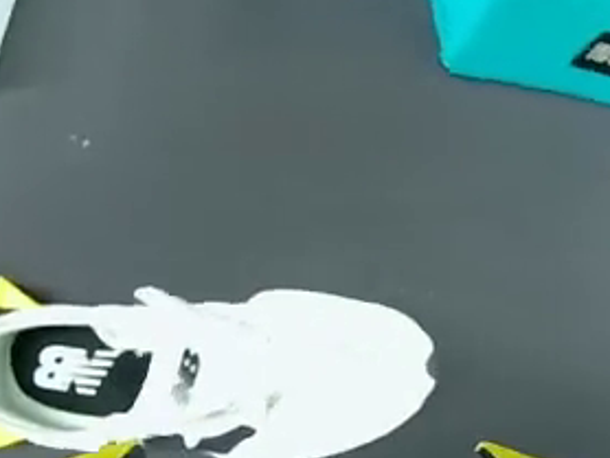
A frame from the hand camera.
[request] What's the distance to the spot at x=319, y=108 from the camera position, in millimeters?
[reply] Roughly 348 mm from the viewpoint.
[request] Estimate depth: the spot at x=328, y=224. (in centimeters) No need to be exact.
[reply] Roughly 33 cm.
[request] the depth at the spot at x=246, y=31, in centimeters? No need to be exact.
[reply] Estimated at 36 cm.
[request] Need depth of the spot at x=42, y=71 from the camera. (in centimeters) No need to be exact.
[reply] Depth: 34 cm.
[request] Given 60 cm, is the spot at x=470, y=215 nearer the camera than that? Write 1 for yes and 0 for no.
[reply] 1
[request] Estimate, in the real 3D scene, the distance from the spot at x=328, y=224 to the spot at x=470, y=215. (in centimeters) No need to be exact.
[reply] It comes to 11 cm.
